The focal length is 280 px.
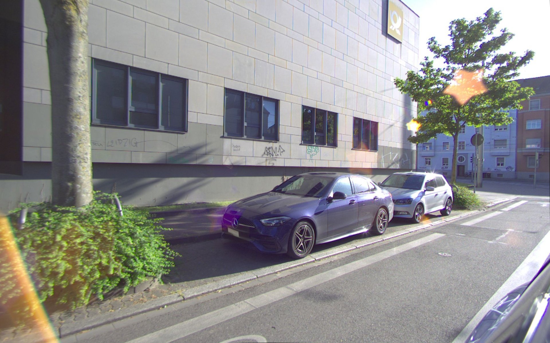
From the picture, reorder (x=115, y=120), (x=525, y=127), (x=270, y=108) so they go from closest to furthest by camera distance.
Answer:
(x=115, y=120), (x=270, y=108), (x=525, y=127)

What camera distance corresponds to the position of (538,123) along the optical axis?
51.0m

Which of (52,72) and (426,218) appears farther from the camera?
(426,218)

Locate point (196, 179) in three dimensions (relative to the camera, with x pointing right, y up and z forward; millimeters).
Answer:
(-2456, -361, 9394)

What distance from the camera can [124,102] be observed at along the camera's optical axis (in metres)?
7.81

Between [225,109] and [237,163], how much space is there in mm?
1884

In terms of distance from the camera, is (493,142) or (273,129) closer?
(273,129)

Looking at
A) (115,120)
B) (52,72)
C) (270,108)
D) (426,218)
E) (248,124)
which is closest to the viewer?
(52,72)

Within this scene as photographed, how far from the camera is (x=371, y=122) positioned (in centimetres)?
1749

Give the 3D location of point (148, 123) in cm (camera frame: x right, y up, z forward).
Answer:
(-358, 127, 830)

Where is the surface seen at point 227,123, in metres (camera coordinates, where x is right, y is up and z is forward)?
(-1.54, 1.53, 10.06)

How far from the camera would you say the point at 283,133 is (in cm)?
1162

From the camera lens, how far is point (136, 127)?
801 cm

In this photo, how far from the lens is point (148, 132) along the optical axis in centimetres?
821

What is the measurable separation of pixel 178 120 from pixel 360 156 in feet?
32.9

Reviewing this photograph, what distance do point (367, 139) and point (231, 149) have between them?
9.01 meters

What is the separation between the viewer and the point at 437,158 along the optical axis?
6395 cm

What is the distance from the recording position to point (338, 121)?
1407 cm

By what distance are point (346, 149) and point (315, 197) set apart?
31.9ft

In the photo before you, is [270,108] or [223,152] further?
[270,108]

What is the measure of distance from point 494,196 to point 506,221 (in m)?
8.19

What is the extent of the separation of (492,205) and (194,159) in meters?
12.8

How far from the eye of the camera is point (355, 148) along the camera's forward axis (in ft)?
49.1
